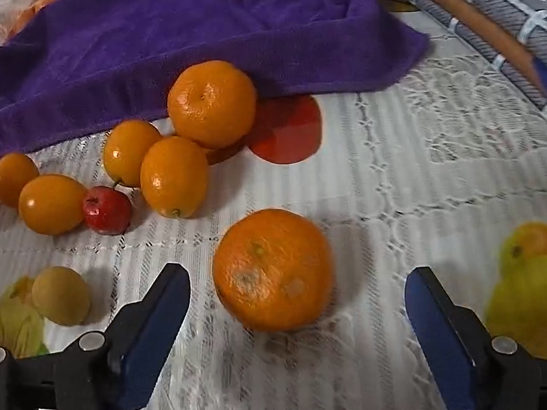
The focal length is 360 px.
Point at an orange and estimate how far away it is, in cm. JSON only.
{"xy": [271, 266], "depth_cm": 10.7}
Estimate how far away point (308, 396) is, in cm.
10.6
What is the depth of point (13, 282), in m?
0.15
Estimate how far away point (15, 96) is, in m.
0.25
